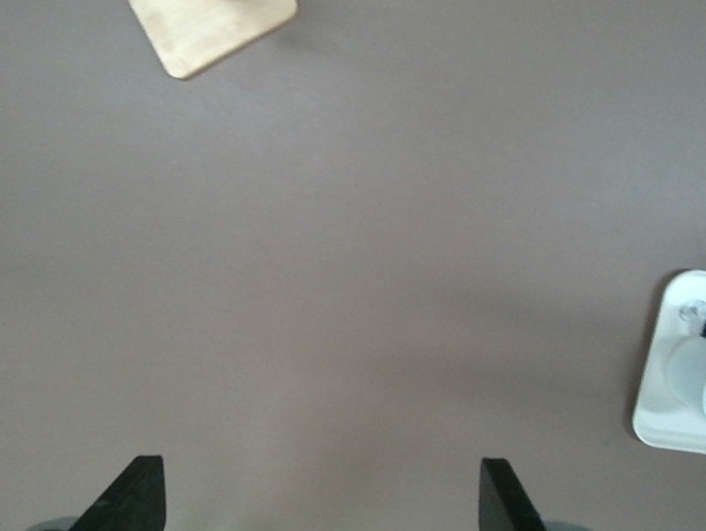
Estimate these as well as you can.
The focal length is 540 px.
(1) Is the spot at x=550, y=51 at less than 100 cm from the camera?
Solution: yes
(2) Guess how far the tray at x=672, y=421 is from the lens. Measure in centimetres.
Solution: 65 cm
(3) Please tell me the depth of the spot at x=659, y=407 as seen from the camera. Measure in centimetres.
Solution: 64 cm
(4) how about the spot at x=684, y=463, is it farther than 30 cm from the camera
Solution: yes
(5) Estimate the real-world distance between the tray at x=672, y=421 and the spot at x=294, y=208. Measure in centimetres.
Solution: 53 cm
